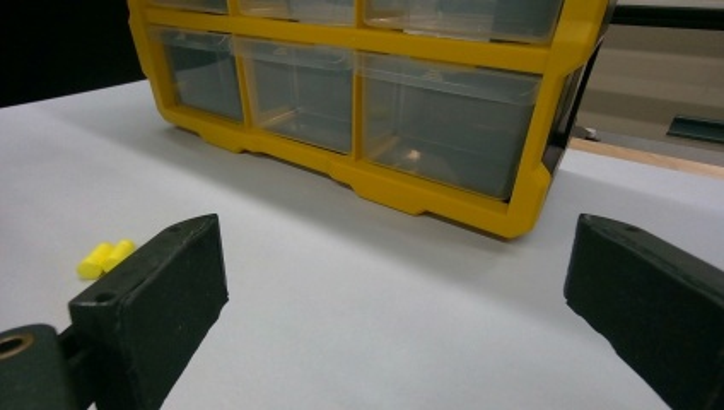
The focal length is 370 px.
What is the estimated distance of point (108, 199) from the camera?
0.934 feet

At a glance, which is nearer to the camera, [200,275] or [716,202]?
[200,275]

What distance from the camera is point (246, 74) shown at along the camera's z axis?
12.49 inches

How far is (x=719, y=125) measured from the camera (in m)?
1.044

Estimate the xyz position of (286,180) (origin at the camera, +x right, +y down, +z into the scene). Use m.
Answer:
(-0.063, -0.021, 0.313)

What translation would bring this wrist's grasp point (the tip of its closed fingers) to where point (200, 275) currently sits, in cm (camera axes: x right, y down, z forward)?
(-4.3, 0.8, -3.4)

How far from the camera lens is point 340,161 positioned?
29.1 cm

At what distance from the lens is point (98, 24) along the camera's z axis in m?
1.185

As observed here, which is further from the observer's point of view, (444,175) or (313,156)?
(313,156)

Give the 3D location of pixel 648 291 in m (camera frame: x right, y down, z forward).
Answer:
(0.056, 0.017, 0.072)

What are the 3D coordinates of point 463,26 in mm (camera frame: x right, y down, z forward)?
(57, -100, 207)

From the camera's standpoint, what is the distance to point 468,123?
0.232 m

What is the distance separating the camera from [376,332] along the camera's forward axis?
18.2 centimetres

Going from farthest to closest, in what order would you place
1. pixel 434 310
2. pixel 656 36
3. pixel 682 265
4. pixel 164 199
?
pixel 656 36 > pixel 164 199 > pixel 434 310 > pixel 682 265

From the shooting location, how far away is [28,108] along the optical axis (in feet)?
1.514

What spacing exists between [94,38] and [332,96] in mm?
1311

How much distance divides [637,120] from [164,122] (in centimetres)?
131.2

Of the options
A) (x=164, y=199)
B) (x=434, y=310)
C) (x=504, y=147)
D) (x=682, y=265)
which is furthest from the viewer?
(x=164, y=199)

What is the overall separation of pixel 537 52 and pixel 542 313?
13.4 centimetres

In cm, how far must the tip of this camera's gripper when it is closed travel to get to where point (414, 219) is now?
15.6

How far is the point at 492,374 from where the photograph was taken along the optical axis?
6.43 inches

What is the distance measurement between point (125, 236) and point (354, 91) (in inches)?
7.20

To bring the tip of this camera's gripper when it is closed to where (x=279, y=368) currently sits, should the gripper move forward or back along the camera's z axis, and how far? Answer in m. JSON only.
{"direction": "forward", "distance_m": 0.053}

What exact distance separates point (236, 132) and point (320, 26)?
0.451 ft

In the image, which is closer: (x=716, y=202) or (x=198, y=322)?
(x=198, y=322)

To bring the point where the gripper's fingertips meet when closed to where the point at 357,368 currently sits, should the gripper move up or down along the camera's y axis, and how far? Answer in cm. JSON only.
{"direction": "down", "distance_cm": 6.6}

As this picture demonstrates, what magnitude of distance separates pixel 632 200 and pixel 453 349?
0.219 m
